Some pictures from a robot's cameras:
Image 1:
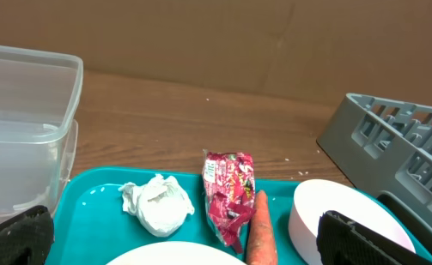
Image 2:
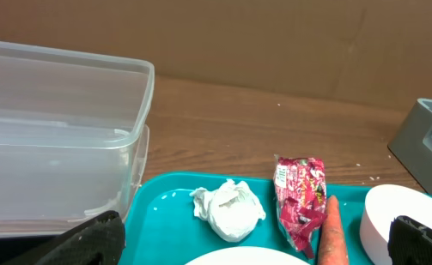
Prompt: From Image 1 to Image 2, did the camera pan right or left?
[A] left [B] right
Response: A

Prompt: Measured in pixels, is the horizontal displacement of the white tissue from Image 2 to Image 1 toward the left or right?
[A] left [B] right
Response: A

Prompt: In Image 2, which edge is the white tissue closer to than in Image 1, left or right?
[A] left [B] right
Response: B

